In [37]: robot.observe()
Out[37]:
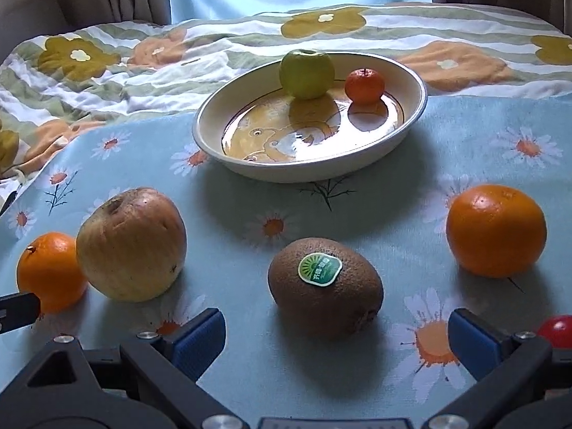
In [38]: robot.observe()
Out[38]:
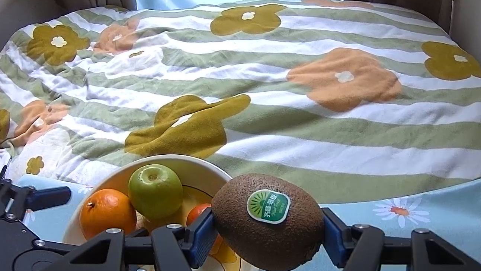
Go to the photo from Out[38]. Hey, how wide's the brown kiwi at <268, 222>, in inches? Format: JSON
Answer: {"estimate_in": 2.1}
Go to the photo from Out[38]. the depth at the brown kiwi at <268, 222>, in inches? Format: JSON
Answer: {"estimate_in": 4.5}
